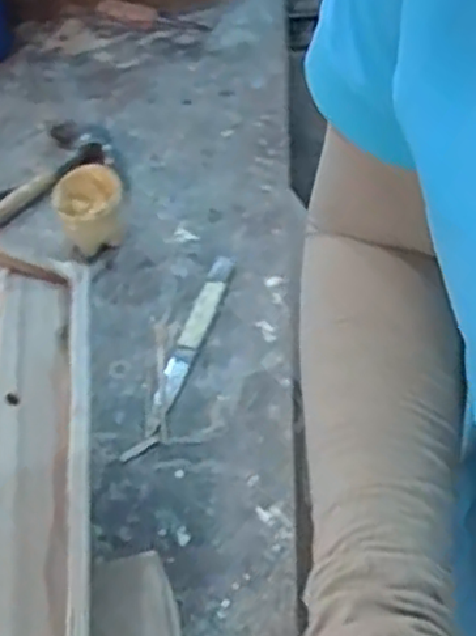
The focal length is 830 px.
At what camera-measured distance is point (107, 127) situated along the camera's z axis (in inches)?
32.56

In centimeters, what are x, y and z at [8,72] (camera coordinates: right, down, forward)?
(-26.3, -28.0, 92.3)

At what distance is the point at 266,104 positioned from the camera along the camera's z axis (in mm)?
843

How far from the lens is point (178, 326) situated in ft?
2.069

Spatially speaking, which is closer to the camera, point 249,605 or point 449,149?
point 449,149

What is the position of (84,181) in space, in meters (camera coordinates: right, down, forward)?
(-0.129, -0.115, 0.688)

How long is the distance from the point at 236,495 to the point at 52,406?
0.144 meters

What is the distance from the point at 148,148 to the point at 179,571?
0.434 metres

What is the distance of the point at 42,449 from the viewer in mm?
428

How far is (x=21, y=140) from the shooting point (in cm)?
82.7

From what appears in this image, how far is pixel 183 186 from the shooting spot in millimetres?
759

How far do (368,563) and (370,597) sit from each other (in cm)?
1.2

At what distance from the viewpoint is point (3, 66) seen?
0.930 metres

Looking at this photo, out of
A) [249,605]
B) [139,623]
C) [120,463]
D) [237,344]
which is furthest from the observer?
[237,344]

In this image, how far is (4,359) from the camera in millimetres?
457

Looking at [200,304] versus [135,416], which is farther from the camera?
[200,304]

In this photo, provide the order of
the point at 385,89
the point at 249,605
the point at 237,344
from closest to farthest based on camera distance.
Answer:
1. the point at 385,89
2. the point at 249,605
3. the point at 237,344

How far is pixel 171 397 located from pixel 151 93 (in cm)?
42.1

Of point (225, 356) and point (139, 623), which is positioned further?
point (225, 356)

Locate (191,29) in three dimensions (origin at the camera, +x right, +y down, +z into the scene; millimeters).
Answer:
(-55, -344, 965)

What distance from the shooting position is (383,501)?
0.291 metres

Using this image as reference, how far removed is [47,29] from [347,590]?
34.72 inches

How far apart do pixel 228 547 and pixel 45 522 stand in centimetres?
14.5
